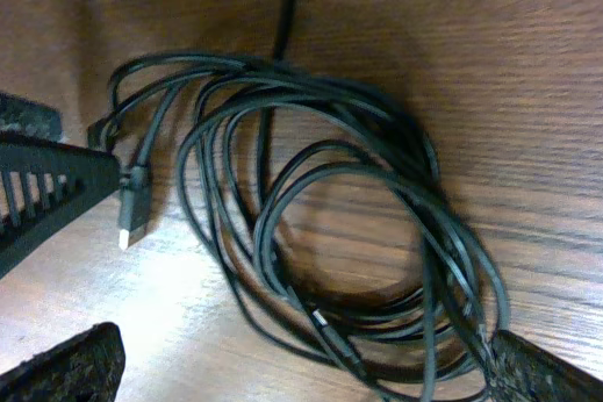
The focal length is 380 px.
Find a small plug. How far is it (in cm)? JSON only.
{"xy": [137, 187], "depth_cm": 17.8}
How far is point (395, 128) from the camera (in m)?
0.125
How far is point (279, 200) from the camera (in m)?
0.148
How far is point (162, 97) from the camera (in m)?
0.163
